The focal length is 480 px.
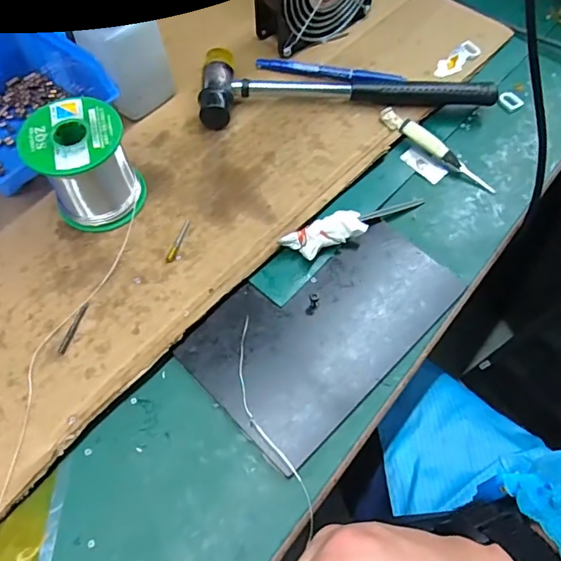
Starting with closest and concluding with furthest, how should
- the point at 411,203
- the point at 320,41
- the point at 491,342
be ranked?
1. the point at 411,203
2. the point at 320,41
3. the point at 491,342

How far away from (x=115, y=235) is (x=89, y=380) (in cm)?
11.3

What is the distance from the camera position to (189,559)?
0.924 feet

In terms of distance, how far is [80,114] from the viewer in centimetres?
33.7

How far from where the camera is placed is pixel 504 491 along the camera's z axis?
0.250 m

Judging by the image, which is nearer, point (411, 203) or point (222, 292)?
point (222, 292)

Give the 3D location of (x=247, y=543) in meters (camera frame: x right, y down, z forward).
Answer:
(-0.019, 0.155, 0.284)

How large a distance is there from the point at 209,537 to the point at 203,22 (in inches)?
18.34

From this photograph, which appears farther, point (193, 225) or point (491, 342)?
point (491, 342)

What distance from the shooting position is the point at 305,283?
35.9 cm

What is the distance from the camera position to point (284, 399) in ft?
1.052

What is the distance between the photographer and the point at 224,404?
31.9 centimetres

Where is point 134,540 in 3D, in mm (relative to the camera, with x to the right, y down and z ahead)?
(-86, 154, 286)

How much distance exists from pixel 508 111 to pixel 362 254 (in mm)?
212

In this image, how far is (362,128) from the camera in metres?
0.421

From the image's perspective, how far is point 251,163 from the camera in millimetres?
403

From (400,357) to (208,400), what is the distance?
135 mm

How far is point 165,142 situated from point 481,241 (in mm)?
275

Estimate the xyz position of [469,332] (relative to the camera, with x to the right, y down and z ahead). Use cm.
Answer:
(44.0, 12.0, 112.3)

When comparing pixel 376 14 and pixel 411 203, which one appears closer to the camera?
pixel 411 203

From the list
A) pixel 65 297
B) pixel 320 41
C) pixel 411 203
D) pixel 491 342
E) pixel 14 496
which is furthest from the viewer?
pixel 491 342

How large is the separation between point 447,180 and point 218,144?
0.197 m

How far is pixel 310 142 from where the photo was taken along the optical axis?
41.2 centimetres
